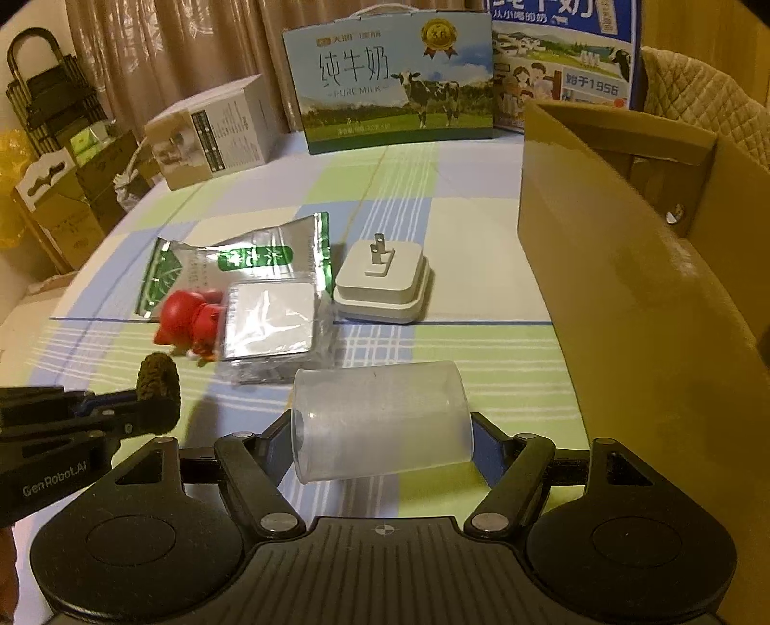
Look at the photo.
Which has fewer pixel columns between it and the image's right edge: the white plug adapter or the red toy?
The white plug adapter
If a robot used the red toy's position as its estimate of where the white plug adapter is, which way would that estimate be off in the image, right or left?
Left
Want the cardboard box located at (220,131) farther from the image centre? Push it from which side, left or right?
Right
